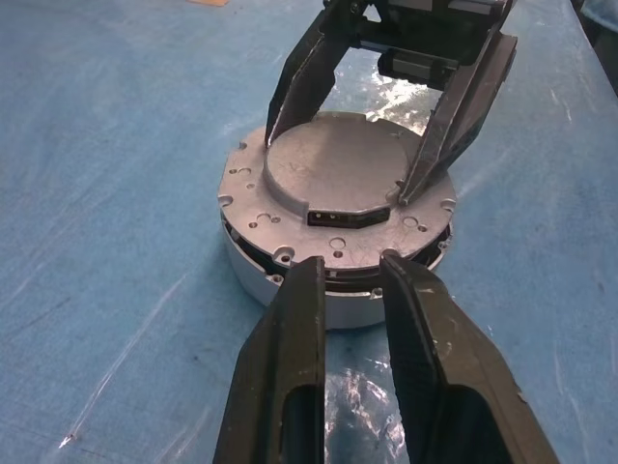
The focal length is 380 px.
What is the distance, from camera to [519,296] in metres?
0.167

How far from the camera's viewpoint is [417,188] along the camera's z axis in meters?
0.134

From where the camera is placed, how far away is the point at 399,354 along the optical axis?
0.269ft

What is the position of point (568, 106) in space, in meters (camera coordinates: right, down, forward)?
(0.191, -0.095, 0.280)

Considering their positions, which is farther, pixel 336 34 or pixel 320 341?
pixel 336 34

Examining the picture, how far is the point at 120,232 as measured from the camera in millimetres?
178

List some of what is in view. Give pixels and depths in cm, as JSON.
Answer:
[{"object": "motor housing", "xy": [259, 275], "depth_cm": 13.5}]

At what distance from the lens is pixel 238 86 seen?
10.64 inches

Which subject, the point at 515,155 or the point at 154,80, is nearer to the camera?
the point at 515,155

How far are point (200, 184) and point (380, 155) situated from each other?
101mm

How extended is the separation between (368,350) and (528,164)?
0.535 ft

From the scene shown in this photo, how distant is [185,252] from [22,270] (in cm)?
6.9

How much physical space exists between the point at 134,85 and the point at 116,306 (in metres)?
0.177

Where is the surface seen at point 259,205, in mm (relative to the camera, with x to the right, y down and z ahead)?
(-19, -11, 143)

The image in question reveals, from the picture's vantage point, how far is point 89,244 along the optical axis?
0.566 ft

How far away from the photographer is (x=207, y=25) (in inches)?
13.22

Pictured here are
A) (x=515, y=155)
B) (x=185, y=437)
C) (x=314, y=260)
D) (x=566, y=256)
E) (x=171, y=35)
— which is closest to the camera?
(x=314, y=260)

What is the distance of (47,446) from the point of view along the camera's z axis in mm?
120
